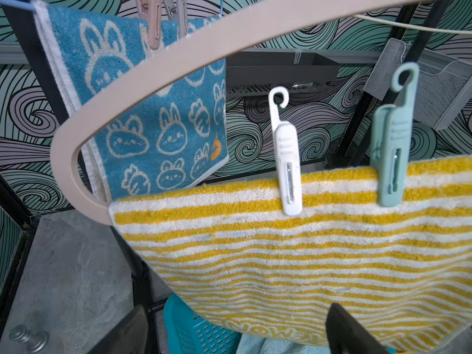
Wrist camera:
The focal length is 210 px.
<question>If the robot grabbed at the view's centre and missed the striped towel located at x=423, y=264, on which side of the striped towel located at x=423, y=264 did that attempt land, left or right?
1: left
2: right</question>
<answer>1</answer>
<question>Suppose two grippers wait at opposite side edges of the image. Which one, right or left, has the shorter reach to the bunny towel located at x=160, y=149?
1: left
2: right</question>
<answer>1</answer>
